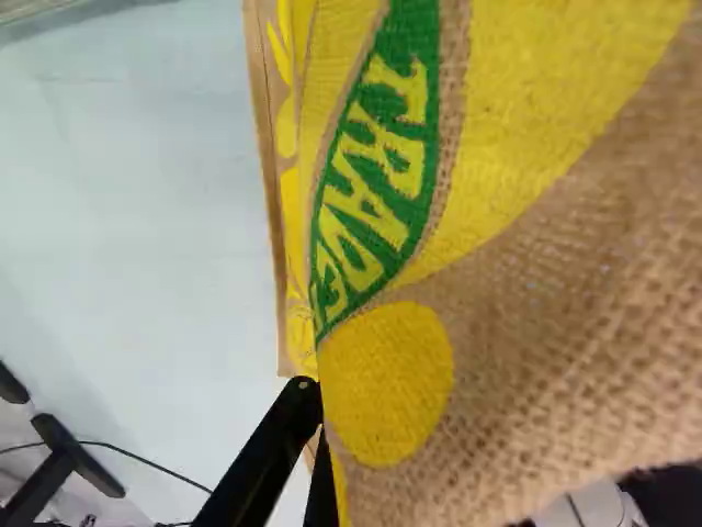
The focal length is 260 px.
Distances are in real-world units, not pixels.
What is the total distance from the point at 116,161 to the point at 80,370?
746 mm

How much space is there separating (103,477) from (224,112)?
1.604 meters

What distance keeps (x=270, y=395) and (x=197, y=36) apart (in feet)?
2.998

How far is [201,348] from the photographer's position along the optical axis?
0.772 metres

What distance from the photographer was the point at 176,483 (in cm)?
114.9

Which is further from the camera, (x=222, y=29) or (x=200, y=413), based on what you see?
(x=200, y=413)

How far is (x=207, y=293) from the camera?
0.678m

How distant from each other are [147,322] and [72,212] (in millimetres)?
318

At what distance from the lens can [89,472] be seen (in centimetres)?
105.0

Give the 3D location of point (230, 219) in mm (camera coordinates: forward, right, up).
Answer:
(579, -286, 123)

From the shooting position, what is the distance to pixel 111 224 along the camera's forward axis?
58.8 centimetres

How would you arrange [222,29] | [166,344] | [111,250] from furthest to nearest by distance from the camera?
[166,344], [111,250], [222,29]

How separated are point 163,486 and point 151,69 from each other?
1.606 m

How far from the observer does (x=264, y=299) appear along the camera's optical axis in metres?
0.685

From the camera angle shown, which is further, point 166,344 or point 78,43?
point 166,344

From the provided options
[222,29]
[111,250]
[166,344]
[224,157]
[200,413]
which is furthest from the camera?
[200,413]

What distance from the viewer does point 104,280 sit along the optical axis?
2.171 ft

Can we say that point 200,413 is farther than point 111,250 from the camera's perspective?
Yes

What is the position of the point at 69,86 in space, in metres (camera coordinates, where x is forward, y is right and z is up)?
(0.456, -0.536, 0.347)

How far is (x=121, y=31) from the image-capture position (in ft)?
1.375

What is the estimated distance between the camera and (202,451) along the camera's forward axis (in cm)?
103.2

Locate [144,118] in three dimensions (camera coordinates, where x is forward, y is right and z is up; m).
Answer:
(0.483, -0.406, 0.295)

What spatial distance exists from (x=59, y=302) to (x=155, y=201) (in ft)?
1.536
